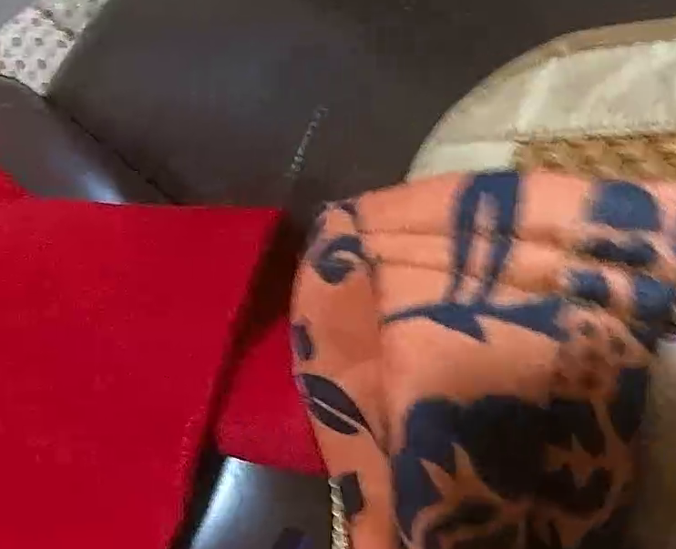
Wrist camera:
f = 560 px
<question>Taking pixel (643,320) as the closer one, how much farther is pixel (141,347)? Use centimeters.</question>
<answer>approximately 24.0 centimetres</answer>
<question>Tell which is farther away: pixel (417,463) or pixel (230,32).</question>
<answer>pixel (230,32)</answer>
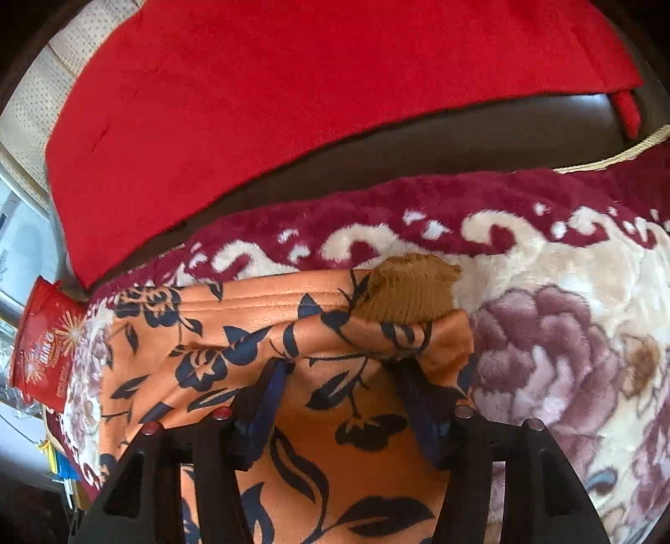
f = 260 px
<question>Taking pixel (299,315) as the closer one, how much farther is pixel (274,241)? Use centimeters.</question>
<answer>approximately 10.2 centimetres</answer>
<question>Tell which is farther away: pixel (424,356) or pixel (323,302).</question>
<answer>pixel (323,302)</answer>
